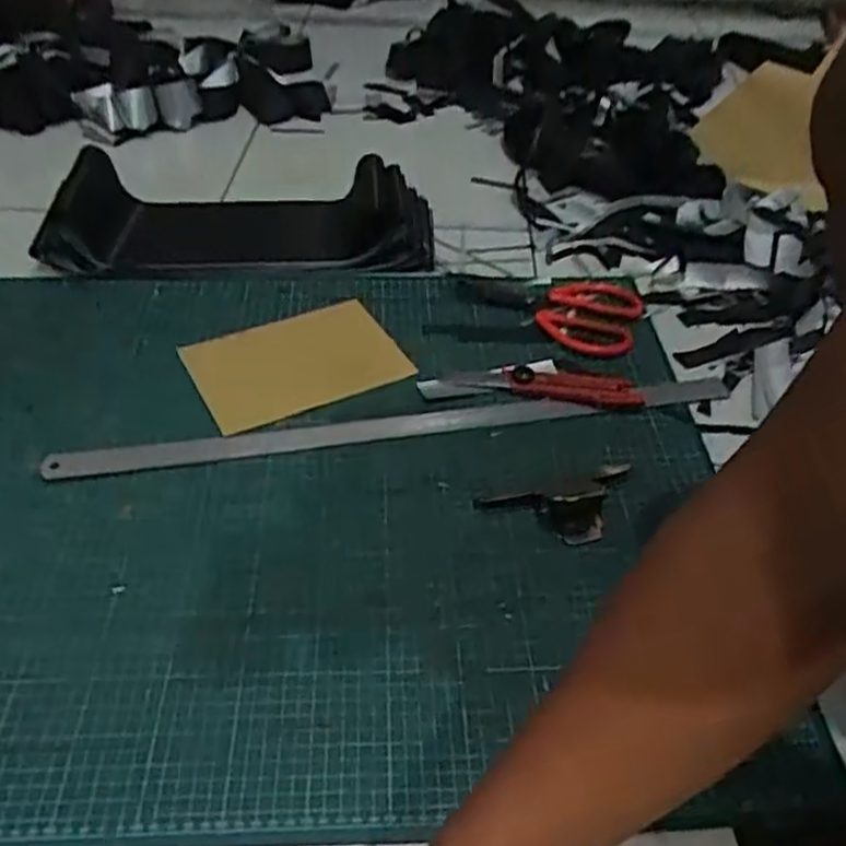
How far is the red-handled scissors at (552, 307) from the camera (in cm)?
85.5
